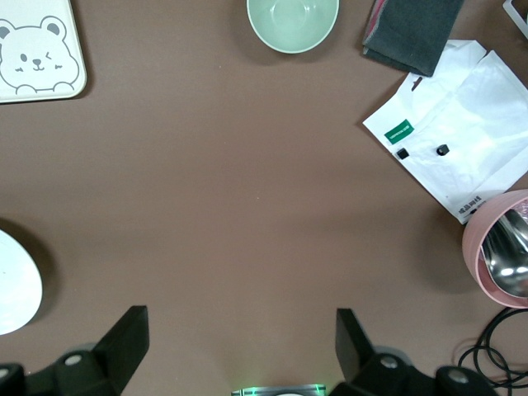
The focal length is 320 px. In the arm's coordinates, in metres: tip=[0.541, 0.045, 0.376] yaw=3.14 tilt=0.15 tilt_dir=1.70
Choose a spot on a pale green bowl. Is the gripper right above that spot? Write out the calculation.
Pale green bowl: pixel (292, 26)
Going straight down, the gripper lands at: (252, 176)
Offset right in the picture ≈ 0.063 m
Offset up in the picture ≈ 0.222 m
Picture right, in the arm's axes = (cos(yaw), sin(yaw)) = (cos(3.14), sin(3.14)) = (-1.000, 0.002)
Picture up, in the arm's axes = (-sin(yaw), cos(yaw)) = (-0.002, -1.000)
Move = offset right × picture right + offset up × picture up = 0.063 × (-1.000, 0.002) + 0.222 × (-0.002, -1.000) = (-0.063, -0.222) m
Target = tip + move = (0.541, 0.045) + (-0.063, -0.222) = (0.478, -0.177) m
Length of the move = √((-0.063)² + (-0.222)²) = 0.231 m
Lined up (within 0.02 m)? 0.231 ≥ 0.02, so no
